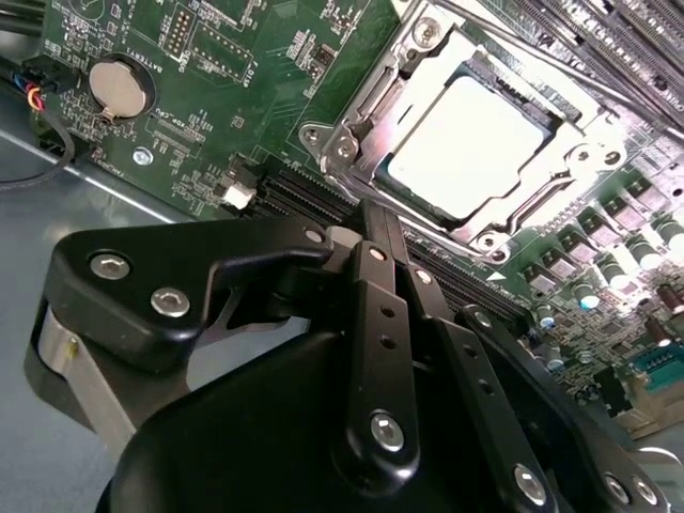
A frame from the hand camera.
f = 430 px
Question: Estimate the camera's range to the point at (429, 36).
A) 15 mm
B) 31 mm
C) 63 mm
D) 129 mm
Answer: D

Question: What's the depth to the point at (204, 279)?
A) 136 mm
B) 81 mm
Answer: B

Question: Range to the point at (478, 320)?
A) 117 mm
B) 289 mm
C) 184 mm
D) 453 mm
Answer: A

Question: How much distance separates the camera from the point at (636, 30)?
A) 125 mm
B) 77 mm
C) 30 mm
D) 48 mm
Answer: A

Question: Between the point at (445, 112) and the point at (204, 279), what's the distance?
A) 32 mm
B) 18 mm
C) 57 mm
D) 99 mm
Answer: D

